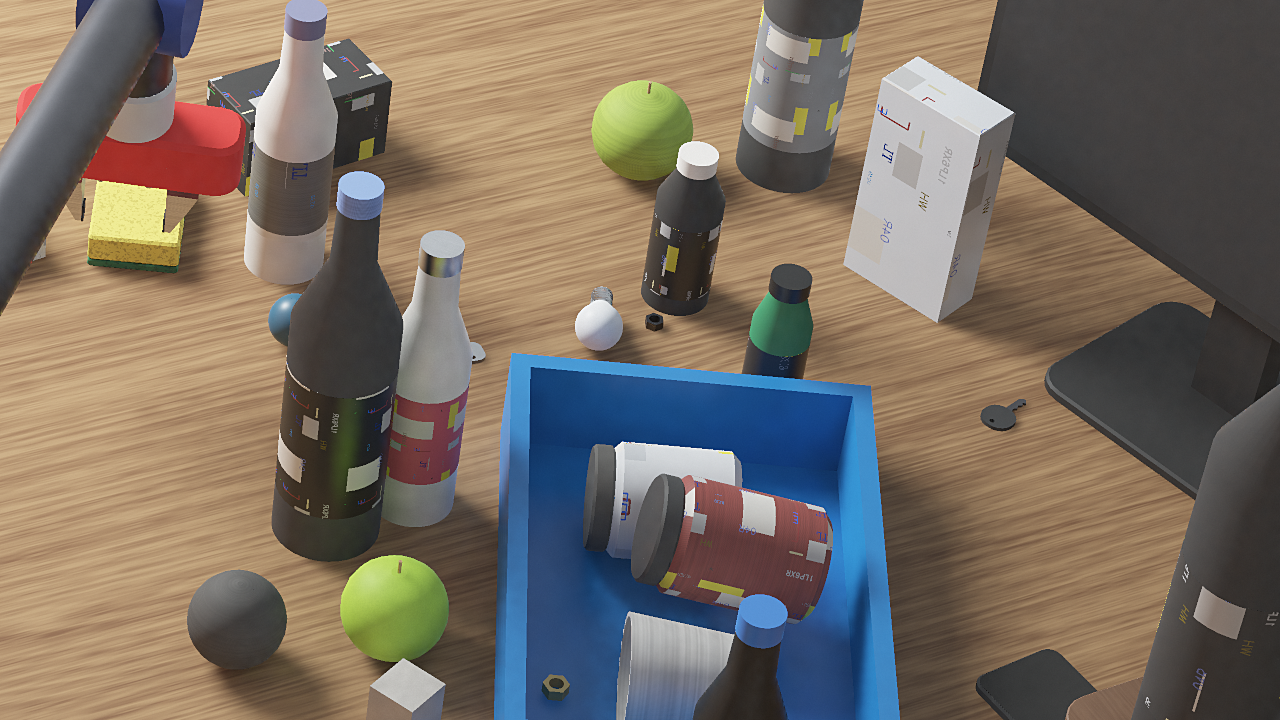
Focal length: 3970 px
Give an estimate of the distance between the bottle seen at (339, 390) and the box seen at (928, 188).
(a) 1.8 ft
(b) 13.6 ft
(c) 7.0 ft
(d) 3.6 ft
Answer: a
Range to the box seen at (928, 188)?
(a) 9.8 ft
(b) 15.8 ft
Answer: a
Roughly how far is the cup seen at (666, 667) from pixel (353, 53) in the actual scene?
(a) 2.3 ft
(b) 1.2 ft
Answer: a
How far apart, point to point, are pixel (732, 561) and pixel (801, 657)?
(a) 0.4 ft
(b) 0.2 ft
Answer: a
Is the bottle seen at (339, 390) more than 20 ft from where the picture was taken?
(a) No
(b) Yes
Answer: a
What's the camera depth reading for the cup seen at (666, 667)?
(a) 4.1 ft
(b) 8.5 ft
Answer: b
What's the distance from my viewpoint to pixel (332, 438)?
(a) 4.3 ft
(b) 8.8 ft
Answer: b
